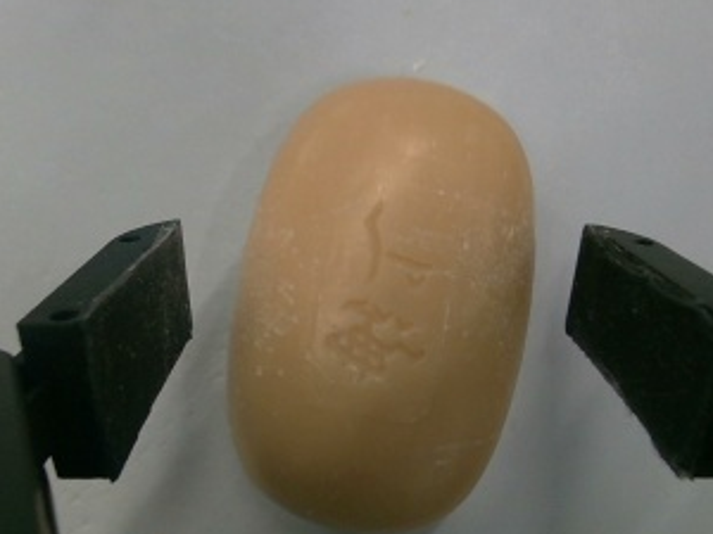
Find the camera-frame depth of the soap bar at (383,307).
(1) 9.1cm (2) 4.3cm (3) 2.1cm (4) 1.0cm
1
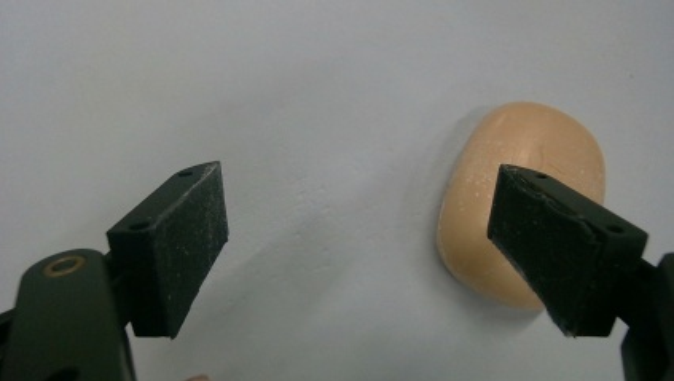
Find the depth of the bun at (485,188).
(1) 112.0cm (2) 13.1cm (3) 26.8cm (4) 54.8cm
2
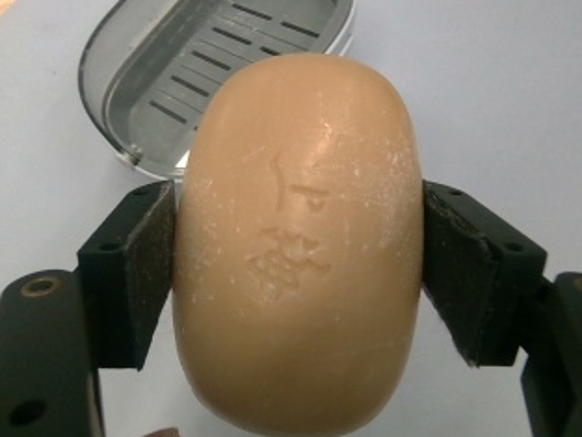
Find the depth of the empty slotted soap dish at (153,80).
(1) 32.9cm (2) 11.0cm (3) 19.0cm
3
